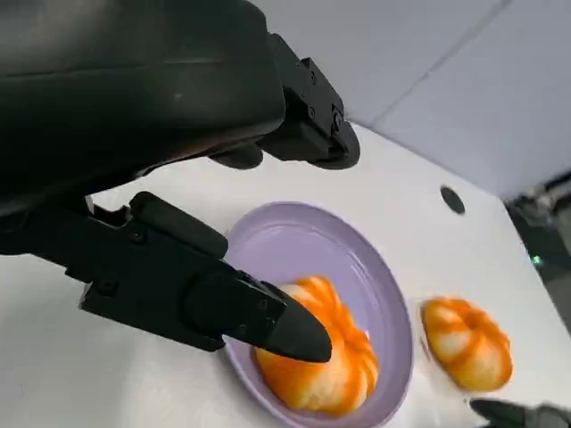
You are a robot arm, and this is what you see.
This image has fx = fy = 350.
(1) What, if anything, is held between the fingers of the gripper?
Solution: The gripper's fingers are apart, and nothing appears to be held between them.
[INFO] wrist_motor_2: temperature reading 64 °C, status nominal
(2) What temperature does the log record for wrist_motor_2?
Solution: The log records a temperature of 64 °C for wrist_motor_2.
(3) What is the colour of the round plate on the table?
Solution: The plate is light purple.
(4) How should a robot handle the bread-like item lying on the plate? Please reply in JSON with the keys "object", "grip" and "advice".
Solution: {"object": "bread-like item on the plate", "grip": "gentle", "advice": "Close the fingers slowly around its sides and lift it straight up without tipping the plate."}
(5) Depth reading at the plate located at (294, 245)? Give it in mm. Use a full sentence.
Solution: The z-distance from the camera to the plate located at (294, 245) is 347 millimetres.
